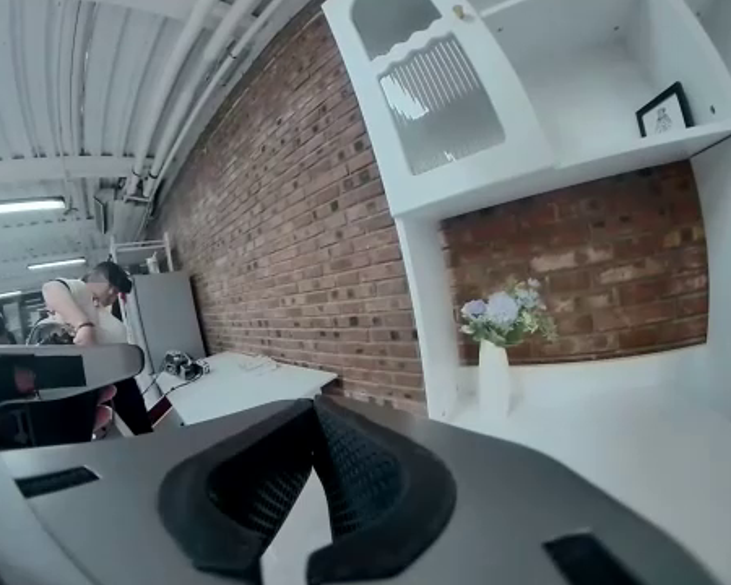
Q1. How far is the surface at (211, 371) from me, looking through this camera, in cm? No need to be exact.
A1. Roughly 125cm.

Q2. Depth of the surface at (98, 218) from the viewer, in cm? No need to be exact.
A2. It's roughly 197cm from the lens.

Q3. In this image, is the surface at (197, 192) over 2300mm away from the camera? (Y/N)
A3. N

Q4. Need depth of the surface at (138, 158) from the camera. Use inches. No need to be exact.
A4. About 51in from the camera.

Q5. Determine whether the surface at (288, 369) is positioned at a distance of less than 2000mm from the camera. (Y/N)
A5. Y

